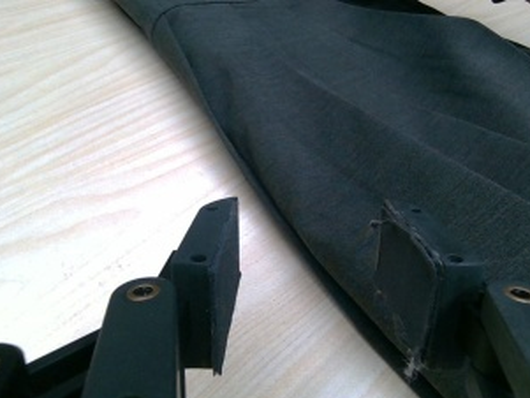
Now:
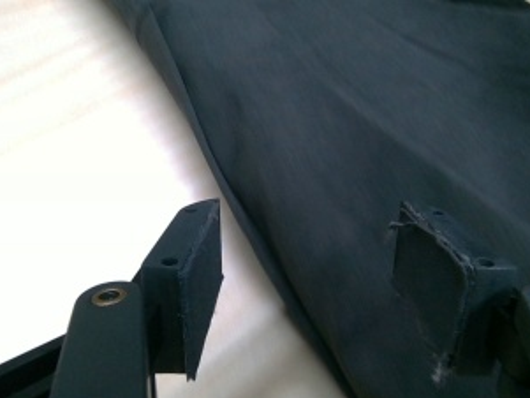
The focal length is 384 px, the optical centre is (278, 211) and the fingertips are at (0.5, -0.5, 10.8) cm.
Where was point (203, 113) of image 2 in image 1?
[206, 87]
